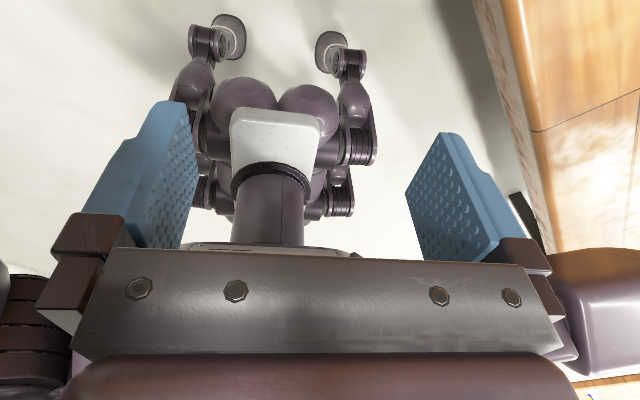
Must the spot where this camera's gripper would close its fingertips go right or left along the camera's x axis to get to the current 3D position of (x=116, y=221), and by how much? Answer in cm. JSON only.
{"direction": "left", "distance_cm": 4.5}

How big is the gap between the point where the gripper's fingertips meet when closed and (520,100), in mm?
379

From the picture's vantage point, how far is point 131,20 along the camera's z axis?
1.003m

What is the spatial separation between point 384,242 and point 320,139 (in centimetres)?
155.5

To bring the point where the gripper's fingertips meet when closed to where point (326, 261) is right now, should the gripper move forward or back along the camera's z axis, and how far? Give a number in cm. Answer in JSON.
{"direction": "back", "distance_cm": 6.1}

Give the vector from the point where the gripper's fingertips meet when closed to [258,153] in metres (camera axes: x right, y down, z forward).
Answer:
(-0.131, -0.083, 0.548)

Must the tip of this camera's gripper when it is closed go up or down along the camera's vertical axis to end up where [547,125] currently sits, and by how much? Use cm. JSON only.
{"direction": "up", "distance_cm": 7.7}

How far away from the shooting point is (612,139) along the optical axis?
424 millimetres

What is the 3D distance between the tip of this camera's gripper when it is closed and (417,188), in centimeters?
4.9

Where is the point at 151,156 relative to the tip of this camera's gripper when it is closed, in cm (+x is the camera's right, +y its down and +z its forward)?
(-4.6, 0.6, -4.1)

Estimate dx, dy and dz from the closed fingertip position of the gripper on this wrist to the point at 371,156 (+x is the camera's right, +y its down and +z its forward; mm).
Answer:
(131, -89, 644)

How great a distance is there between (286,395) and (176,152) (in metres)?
0.079

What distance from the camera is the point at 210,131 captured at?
0.686 metres

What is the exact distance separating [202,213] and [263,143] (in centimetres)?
128.0

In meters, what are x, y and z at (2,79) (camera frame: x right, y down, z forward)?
(-1.155, -0.439, 1.131)

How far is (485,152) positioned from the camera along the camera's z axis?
1.529 m

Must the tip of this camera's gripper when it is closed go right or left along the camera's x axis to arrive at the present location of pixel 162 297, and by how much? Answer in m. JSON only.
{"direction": "left", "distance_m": 0.027}

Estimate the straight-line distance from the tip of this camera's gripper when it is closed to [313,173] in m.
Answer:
0.659

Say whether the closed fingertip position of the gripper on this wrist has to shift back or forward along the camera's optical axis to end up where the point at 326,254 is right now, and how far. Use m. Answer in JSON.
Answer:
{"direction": "forward", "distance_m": 0.307}

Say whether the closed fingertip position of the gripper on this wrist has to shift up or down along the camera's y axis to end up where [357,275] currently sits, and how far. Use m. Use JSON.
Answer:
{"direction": "down", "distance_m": 0.035}
